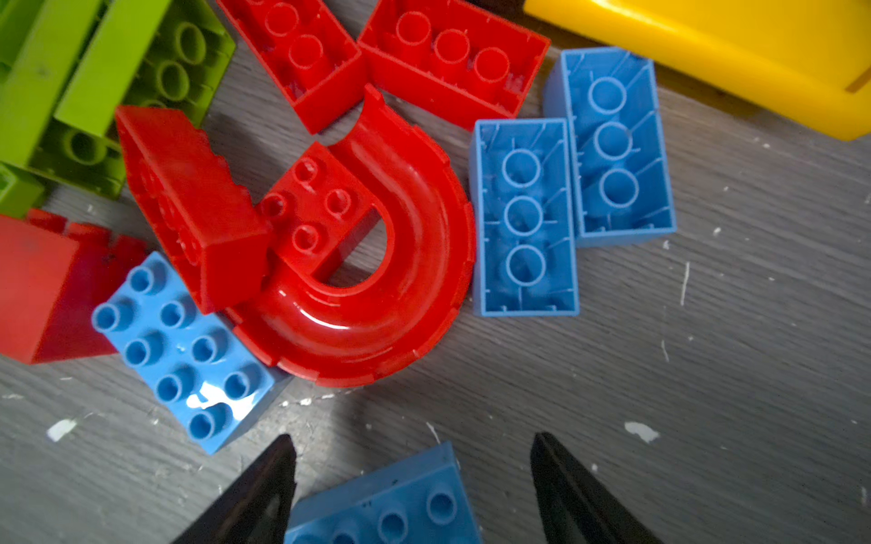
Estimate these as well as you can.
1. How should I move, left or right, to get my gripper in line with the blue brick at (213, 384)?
Left
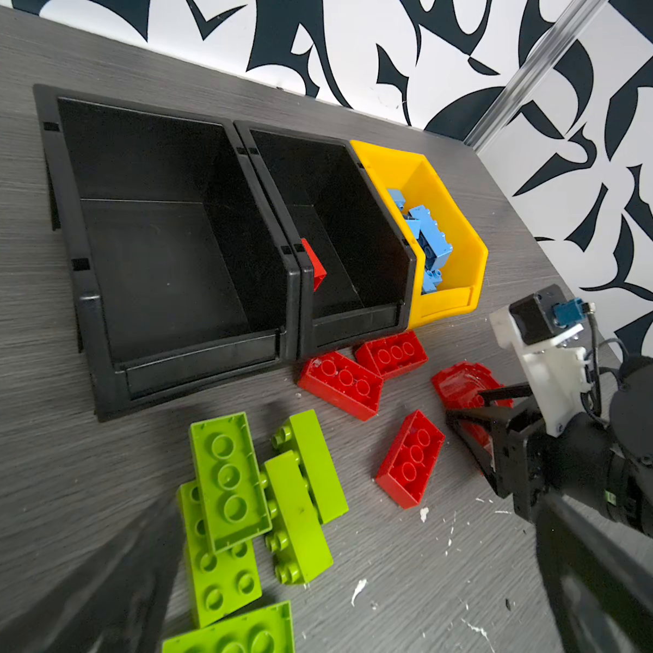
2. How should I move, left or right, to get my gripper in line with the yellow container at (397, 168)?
Right
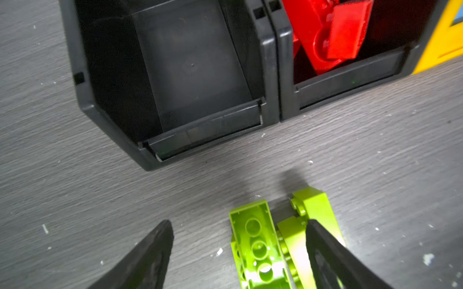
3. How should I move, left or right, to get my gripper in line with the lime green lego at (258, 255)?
Right
